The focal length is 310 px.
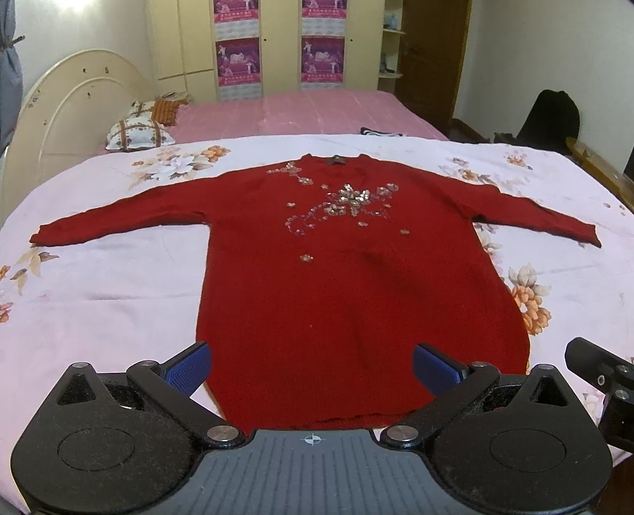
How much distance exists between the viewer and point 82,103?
113.8 cm

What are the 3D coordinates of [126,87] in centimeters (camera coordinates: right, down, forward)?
(-132.8, -122.0, 160.1)

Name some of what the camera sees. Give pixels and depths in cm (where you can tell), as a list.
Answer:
- red sweater (354,283): 37.8 cm
- pillow (139,134): 128.8 cm
- headboard (67,111)
- floral bedsheet (108,283): 36.8 cm

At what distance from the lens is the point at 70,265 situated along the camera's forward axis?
0.390 metres

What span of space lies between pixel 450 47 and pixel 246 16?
2.210 meters

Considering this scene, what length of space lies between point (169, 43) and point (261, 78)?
3.042ft

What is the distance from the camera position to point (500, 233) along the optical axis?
1.597 ft

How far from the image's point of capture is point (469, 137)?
3052 millimetres

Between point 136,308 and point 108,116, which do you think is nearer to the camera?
point 136,308

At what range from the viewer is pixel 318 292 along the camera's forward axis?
365mm

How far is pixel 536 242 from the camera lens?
47.1cm

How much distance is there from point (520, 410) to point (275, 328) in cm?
28.7

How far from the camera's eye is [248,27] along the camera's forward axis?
202.5 cm

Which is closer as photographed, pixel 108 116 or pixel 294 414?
pixel 294 414

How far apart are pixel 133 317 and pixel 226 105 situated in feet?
6.841

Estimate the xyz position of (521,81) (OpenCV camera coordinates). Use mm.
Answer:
(1917, -1682, 2036)

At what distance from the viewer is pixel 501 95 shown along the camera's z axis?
7.890ft

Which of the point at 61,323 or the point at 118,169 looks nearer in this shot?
the point at 61,323
